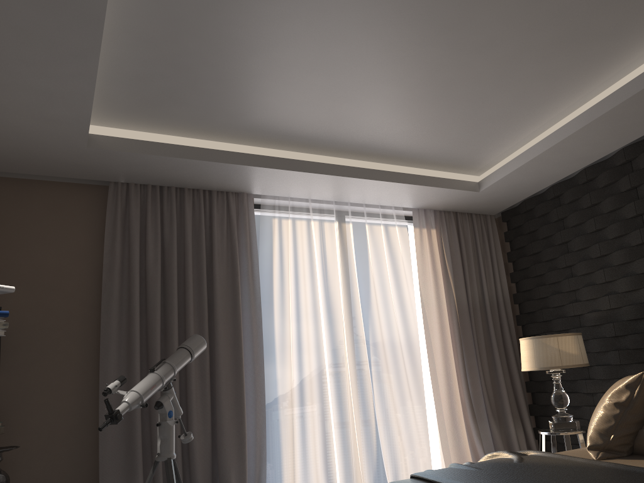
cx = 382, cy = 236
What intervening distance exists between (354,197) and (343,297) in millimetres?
829

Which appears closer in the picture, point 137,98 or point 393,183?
point 137,98

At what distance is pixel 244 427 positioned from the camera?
366 centimetres

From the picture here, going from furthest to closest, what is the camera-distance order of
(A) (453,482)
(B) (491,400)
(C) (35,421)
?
1. (B) (491,400)
2. (C) (35,421)
3. (A) (453,482)

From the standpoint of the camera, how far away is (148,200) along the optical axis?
3834 mm

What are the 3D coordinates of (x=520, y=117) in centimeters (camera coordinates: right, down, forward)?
(93, -80, 375)

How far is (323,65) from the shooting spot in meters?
2.91

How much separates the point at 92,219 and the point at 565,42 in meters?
3.17

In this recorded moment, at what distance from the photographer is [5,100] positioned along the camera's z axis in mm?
2651

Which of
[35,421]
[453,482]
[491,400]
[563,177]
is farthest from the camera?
[491,400]

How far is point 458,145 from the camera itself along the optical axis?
4141 mm

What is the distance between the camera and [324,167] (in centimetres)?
400

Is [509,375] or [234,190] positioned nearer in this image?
[234,190]

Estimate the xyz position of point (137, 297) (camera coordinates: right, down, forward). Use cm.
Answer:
(-160, 40, 361)

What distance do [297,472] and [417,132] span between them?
8.46ft

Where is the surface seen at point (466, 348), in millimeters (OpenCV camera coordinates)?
(741, 995, 4884)

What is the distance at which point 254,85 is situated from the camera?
120 inches

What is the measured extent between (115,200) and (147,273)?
1.79 ft

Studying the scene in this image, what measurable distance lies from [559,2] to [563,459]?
6.87ft

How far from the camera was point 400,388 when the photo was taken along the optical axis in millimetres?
4521

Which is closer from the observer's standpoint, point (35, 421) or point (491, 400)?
point (35, 421)

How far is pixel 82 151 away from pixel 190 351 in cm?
134

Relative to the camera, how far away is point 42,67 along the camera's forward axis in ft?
7.92
